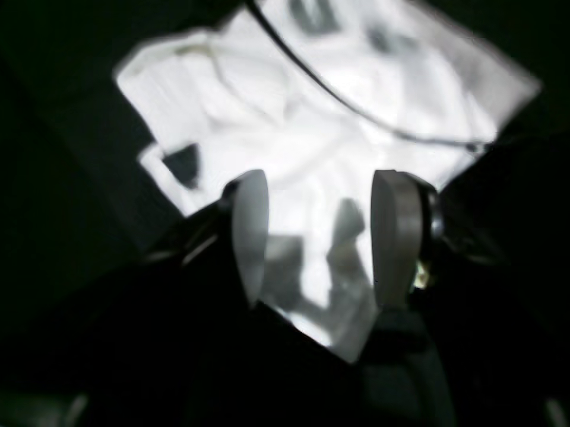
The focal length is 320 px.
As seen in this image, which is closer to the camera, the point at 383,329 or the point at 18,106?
the point at 383,329

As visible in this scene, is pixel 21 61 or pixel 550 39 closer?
pixel 550 39

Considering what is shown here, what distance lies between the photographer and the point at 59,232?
10.23 inches

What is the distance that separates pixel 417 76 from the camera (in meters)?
0.219

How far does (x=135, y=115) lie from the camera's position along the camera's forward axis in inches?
10.59

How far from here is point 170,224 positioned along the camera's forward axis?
242 millimetres

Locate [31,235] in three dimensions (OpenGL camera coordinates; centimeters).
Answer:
(-18.6, -1.7, -26.4)

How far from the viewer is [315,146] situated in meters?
0.225

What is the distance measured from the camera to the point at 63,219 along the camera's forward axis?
0.262 m

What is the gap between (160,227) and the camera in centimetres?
24.3

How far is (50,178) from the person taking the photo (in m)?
0.273

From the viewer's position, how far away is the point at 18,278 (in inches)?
10.16

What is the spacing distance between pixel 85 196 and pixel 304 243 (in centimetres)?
17.2

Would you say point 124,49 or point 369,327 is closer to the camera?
point 369,327

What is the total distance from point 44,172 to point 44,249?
0.203 feet

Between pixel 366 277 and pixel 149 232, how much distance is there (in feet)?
0.511

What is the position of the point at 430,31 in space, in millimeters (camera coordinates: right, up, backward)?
(107, 134, -225)

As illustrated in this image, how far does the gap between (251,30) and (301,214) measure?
0.504ft

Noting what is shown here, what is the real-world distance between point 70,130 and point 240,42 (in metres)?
0.152

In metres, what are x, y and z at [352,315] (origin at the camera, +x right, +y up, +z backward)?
(0.042, -0.063, -0.196)

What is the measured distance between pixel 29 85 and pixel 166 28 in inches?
4.95
